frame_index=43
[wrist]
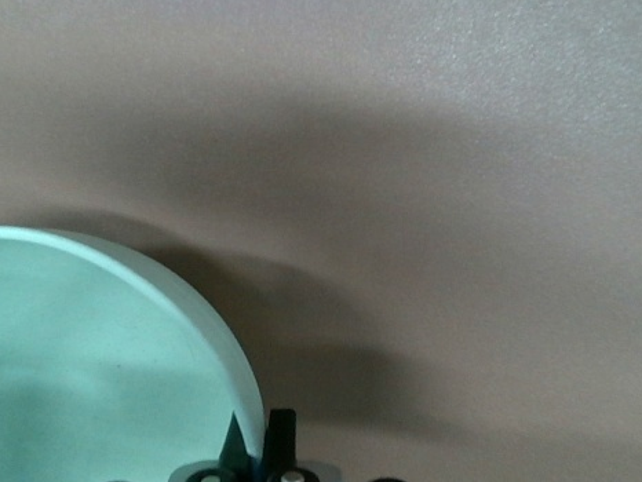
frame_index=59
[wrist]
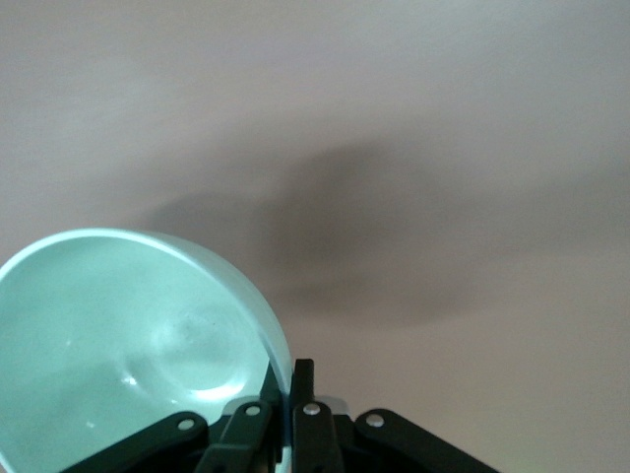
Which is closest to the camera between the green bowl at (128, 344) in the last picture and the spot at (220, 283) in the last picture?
spot at (220, 283) in the last picture
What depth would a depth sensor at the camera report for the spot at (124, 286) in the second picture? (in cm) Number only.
17.0
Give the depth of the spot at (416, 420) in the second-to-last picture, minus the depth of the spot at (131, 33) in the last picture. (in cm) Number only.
-5.0
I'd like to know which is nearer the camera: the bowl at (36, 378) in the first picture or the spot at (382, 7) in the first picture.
spot at (382, 7) in the first picture
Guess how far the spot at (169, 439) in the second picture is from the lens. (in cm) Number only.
10.2
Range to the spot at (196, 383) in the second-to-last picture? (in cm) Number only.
17.7
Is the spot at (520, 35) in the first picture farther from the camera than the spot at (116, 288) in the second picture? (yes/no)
No.
